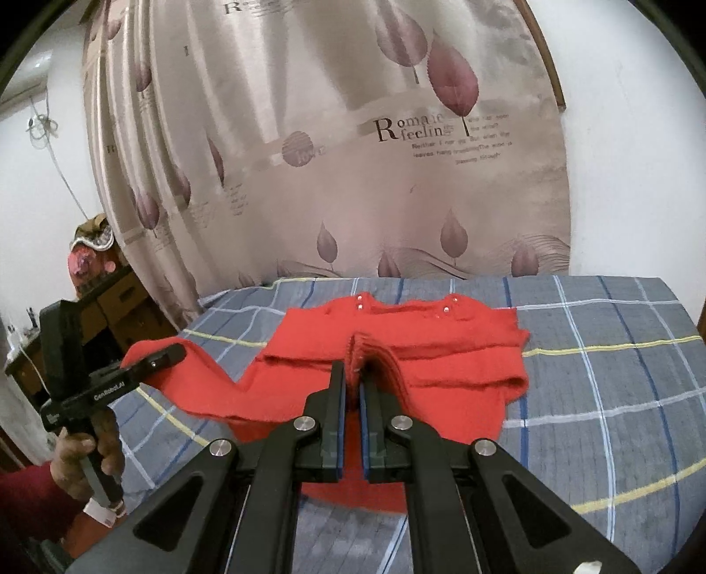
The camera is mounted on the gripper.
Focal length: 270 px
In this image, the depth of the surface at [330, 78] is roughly 0.369 metres.
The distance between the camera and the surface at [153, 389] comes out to 0.439 metres.
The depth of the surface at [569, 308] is 0.341 metres.
